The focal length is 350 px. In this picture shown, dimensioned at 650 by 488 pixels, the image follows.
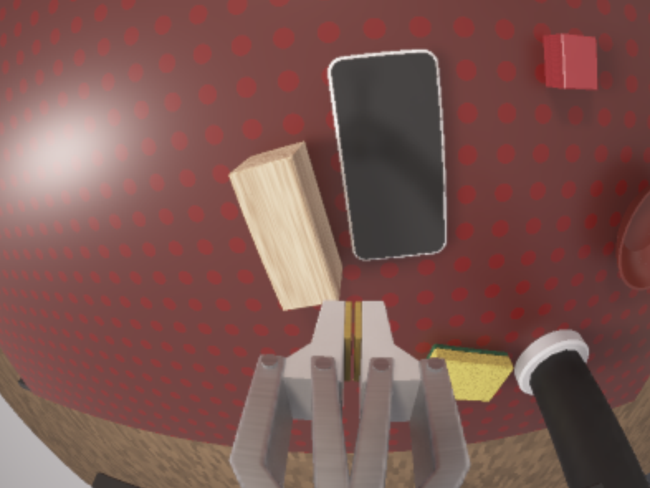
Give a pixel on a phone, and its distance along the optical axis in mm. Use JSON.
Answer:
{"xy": [391, 151], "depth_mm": 232}

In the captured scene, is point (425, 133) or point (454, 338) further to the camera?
point (454, 338)

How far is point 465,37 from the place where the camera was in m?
0.20

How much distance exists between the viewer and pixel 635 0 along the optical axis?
0.15 m

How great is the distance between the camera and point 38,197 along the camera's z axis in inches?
11.52

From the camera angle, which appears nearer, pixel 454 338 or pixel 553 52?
pixel 553 52

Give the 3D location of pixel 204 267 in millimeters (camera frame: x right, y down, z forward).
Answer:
(-110, 22, 305)

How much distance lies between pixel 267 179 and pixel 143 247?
17.5 cm

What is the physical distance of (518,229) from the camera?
257 millimetres

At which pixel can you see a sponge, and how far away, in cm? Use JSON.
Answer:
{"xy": [473, 371], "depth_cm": 30.4}

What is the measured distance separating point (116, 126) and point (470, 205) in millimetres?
302

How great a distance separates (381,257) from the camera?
10.72 inches

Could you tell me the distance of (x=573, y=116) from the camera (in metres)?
0.21

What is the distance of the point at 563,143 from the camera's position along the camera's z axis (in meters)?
0.22

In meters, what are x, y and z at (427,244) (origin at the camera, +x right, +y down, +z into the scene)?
(0.080, 0.000, 0.263)

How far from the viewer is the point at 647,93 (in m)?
0.18

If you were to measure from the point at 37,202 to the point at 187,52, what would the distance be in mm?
254

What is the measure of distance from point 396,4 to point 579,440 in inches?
14.77

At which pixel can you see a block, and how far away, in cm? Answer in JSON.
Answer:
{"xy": [290, 225], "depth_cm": 22.0}
